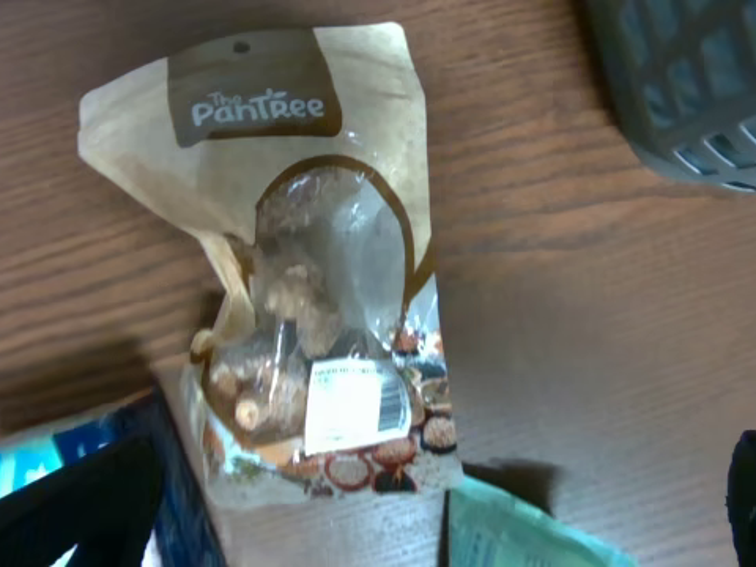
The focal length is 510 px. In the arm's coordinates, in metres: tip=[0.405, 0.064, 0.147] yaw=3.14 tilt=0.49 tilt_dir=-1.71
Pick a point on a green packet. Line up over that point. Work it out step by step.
Green packet: at (504, 534)
Going straight down, the gripper lands at: (379, 370)
Gap right in the image: about 0.057 m
Gap up in the image: about -0.074 m
Image right, in the arm's axes = (cos(yaw), sin(yaw)) = (cos(3.14), sin(3.14)) = (-1.000, 0.002)
Image up, in the arm's axes = (-sin(yaw), cos(yaw)) = (-0.002, -1.000)
Move = gap right * image right + gap up * image up = 0.057 * (-1.000, 0.002) + (-0.074) * (-0.002, -1.000) = (-0.057, 0.074) m
New position = tip + move = (0.405, 0.064) + (-0.057, 0.074) = (0.348, 0.138) m
Length of the move = sqrt((-0.057)^2 + 0.074^2) = 0.093 m
Lined up before moving (within 0.02 m)? 0.093 >= 0.02, so no
